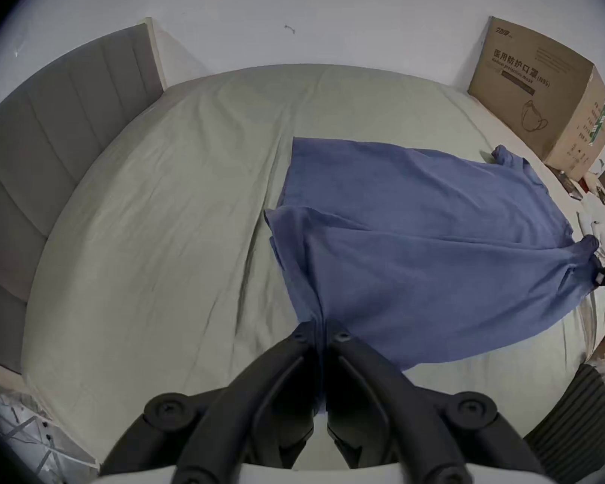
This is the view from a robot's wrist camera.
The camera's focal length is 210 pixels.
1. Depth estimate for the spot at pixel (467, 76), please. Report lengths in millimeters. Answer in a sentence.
Seen from the camera, the spot at pixel (467, 76) lies at a depth of 634 mm.
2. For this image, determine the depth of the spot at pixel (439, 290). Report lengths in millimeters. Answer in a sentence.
The distance between the lens and the spot at pixel (439, 290) is 182 mm.
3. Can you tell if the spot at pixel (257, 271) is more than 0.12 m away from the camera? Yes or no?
Yes.
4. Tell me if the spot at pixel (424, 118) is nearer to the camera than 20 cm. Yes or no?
No.
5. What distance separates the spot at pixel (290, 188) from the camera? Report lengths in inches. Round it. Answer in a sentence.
The camera sees the spot at pixel (290, 188) at a depth of 11 in.
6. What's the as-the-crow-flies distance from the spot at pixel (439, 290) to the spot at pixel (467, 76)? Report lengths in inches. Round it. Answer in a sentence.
The distance of the spot at pixel (439, 290) from the spot at pixel (467, 76) is about 48 in.
